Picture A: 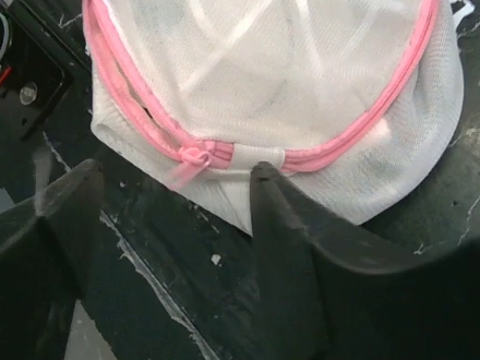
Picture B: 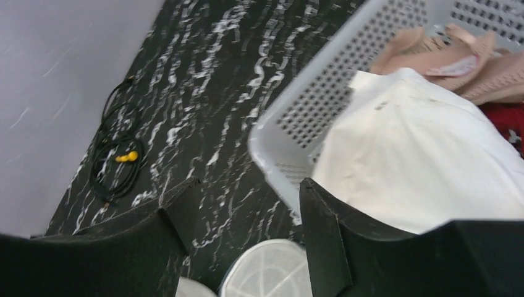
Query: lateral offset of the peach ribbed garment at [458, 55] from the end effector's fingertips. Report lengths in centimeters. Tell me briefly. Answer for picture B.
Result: Estimate: 22.5 cm to the right.
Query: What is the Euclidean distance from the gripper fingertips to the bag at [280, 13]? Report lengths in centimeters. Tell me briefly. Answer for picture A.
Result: 8.6 cm from the fingertips.
